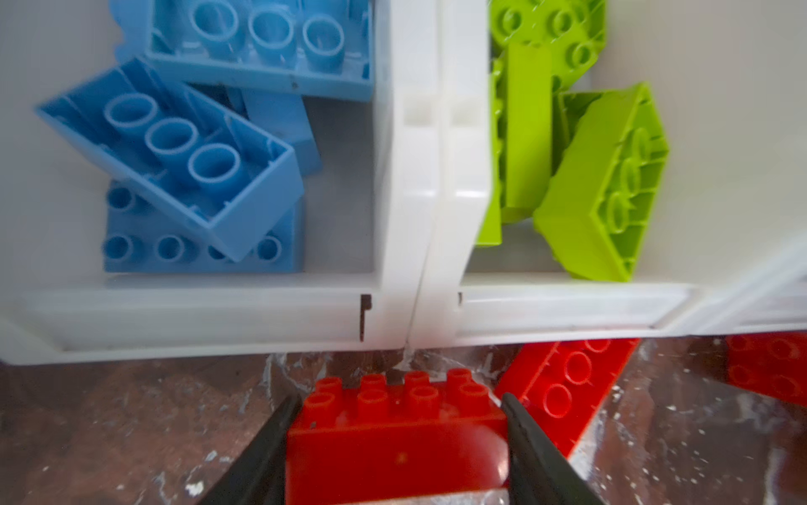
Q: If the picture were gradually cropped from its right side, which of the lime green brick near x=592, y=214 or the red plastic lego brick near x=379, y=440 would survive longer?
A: the red plastic lego brick
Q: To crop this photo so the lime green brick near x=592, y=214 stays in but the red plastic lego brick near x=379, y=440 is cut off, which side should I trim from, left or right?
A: left
